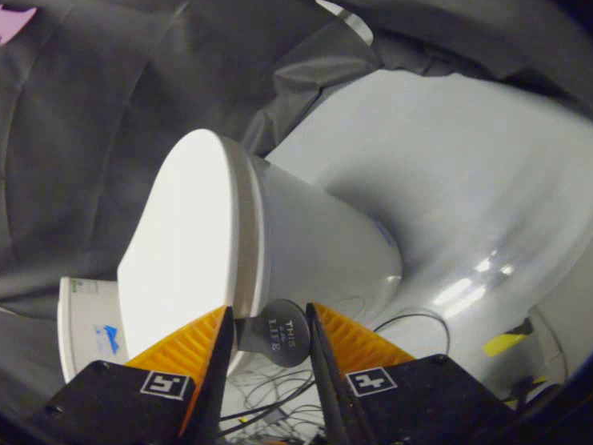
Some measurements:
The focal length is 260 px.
the black cloth wall near (87,122) depth (from camera): 57.2cm
the pale glossy floor near (471,178) depth (from camera): 35.5cm
the black cloth wall near (87,122) to the spot at pixel (107,44) straight line: 31.9cm
